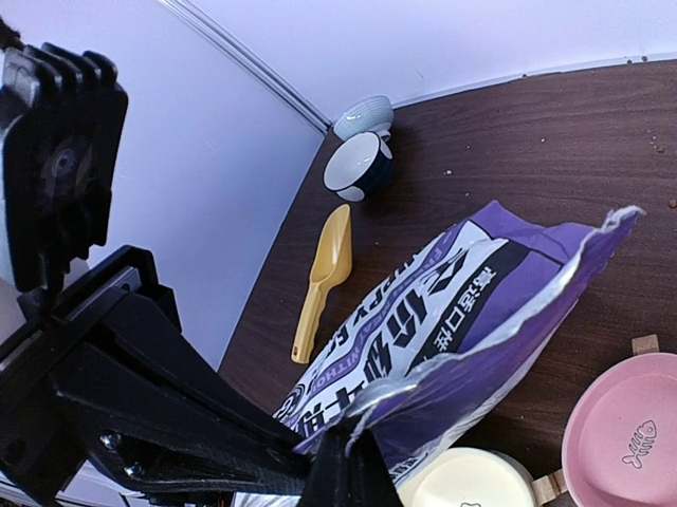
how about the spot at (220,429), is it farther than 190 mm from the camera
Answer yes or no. No.
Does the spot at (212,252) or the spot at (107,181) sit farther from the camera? The spot at (212,252).
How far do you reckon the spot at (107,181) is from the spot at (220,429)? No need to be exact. About 71 mm.
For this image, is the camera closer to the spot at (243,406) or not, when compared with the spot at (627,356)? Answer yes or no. Yes.
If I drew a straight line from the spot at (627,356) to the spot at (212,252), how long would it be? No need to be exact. About 677 mm.
